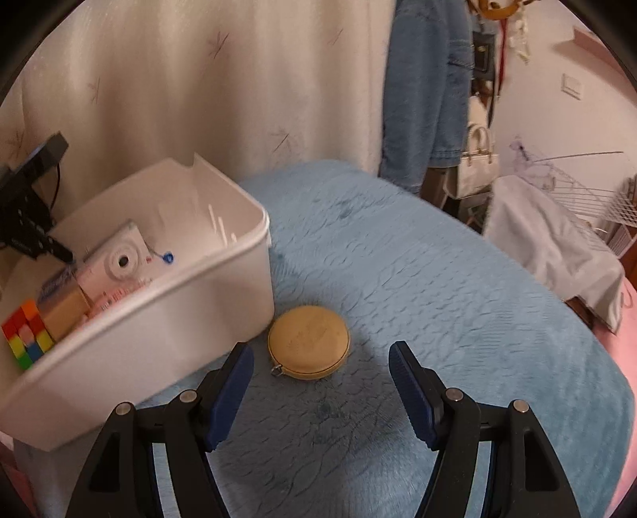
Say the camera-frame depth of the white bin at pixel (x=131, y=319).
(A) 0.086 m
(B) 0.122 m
(A) 0.086 m
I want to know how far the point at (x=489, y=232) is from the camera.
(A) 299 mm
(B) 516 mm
(B) 516 mm
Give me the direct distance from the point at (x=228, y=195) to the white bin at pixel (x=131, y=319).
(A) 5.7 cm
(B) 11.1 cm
(B) 11.1 cm
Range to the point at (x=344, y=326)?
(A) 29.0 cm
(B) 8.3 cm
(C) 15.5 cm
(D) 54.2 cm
(C) 15.5 cm
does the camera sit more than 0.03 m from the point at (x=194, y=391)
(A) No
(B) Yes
(B) Yes
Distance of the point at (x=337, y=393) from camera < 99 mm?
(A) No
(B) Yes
(A) No
